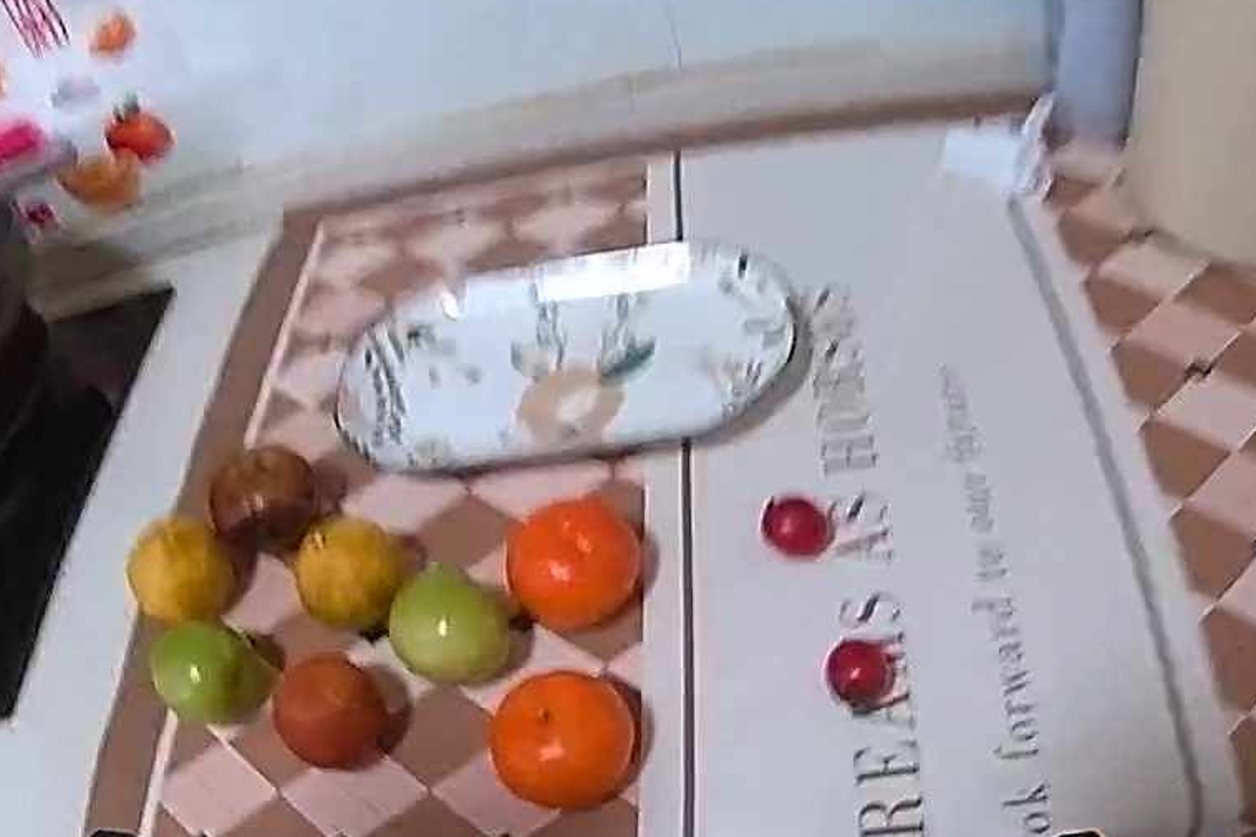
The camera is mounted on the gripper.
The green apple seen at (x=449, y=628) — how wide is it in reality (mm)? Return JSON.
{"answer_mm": 64}
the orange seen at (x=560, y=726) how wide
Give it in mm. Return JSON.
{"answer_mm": 65}
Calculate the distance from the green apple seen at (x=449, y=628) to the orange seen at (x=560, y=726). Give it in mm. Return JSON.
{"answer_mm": 82}
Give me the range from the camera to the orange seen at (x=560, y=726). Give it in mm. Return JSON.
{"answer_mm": 452}
